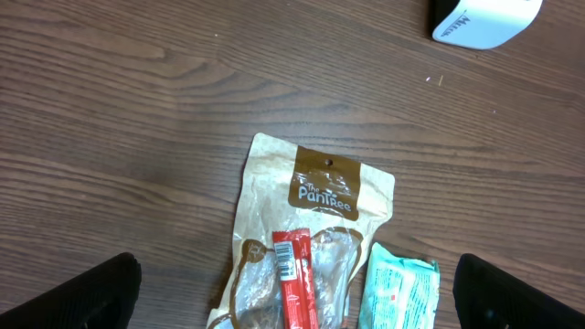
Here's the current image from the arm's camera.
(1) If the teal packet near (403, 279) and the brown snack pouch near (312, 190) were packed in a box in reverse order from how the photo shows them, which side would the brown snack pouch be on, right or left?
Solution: right
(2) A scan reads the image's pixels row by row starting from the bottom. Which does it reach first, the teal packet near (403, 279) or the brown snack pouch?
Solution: the teal packet
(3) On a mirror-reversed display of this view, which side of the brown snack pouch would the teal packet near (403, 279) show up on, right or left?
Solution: left
